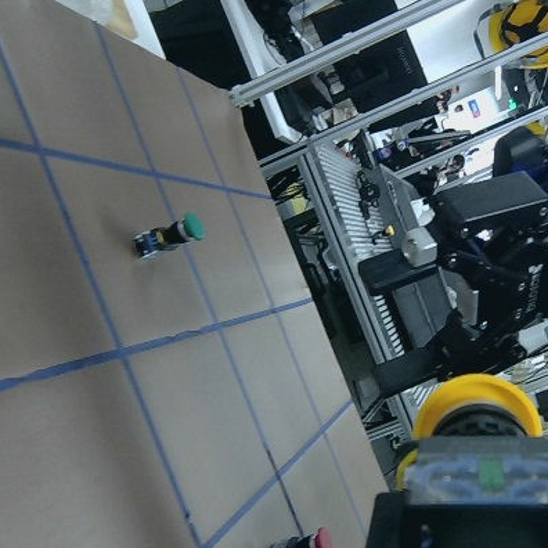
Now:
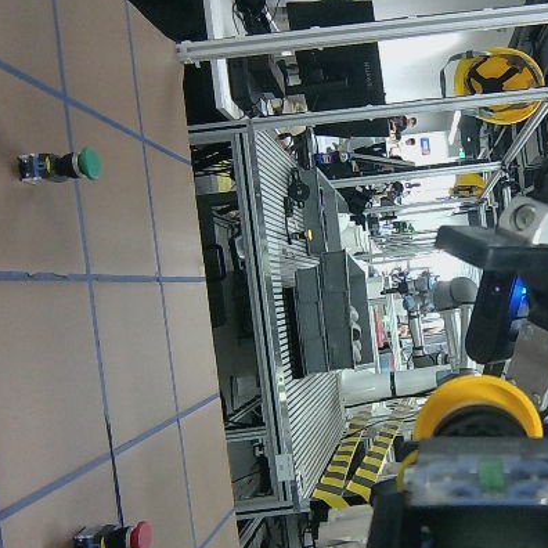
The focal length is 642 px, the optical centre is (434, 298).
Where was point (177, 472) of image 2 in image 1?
[337, 478]
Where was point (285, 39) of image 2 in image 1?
[321, 55]
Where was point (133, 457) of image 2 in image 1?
[296, 474]
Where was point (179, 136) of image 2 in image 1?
[254, 175]
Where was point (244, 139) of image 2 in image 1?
[308, 158]
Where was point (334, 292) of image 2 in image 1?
[428, 279]
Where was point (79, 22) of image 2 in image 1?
[145, 102]
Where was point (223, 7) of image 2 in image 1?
[256, 41]
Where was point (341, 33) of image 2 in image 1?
[370, 32]
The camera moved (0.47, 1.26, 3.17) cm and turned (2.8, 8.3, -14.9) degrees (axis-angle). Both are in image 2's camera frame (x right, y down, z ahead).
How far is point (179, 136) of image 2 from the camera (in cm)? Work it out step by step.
In image 1: (254, 175)
Lens distortion: small
Corrected for the turn = (254, 175) rotated by (-2.8, -8.3, 14.9) degrees = (188, 146)
Disparity in y = 146 − 136 = 10 px
Pixels from centre = 146 − 298 = -152 px
Depth = (focal length × move down − pixels from centre × move ahead) / disparity = (642 × 1.26 − (-152) × 3.17) / 10 = (808.92 − (-481.84)) / 10 = 1290.76 / 10 = 129.1 cm
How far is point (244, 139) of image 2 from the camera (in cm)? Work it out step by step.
In image 1: (308, 158)
Lens distortion: small
Corrected for the turn = (308, 158) rotated by (-2.8, -8.3, 14.9) degrees = (249, 145)
Disparity in y = 145 − 139 = 6 px, too small to triangulate
Estimated depth ≈ 191.3 cm
